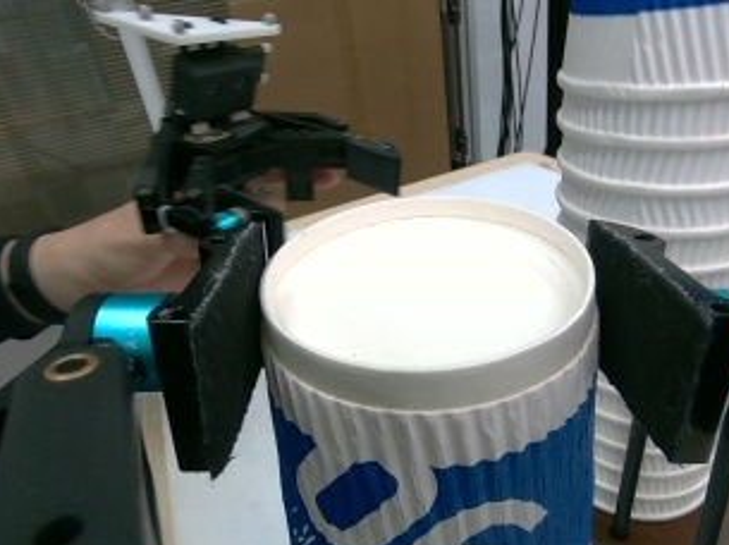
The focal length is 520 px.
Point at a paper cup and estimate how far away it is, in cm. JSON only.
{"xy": [429, 304], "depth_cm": 8.6}
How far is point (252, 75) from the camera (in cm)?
27.3
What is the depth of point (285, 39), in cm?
175.3
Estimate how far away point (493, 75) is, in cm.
200.8
